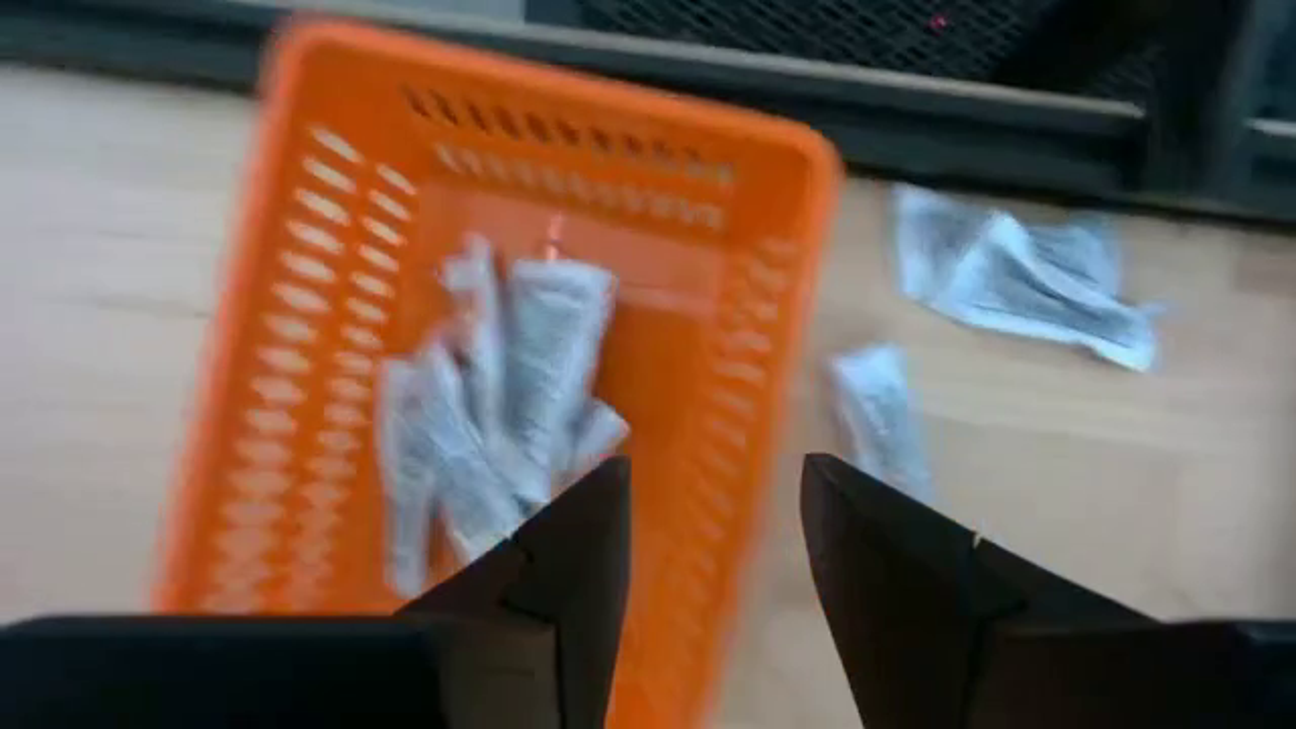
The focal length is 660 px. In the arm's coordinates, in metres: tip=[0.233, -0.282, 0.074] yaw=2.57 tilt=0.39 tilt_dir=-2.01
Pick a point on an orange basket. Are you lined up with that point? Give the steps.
Orange basket: pixel (653, 365)
Where the gripper would land: (704, 450)
Error right in the image ≈ -0.013 m
Error up in the image ≈ 0.020 m
Image right, in the arm's axes = (cos(yaw), sin(yaw)) = (cos(2.57), sin(2.57)) = (-0.841, 0.541)
Image up, in the arm's axes = (-sin(yaw), cos(yaw)) = (-0.541, -0.841)
Move = error right × image right + error up × image up = -0.013 × (-0.841, 0.541) + 0.020 × (-0.541, -0.841) = (0.000, -0.024) m
Goal = tip + move = (0.233, -0.282) + (0.000, -0.024) = (0.233, -0.306) m
Distance to move = √(0.000² + (-0.024)²) = 0.024 m
Lined up (within 0.02 m)? 0.024 ≥ 0.02, so no
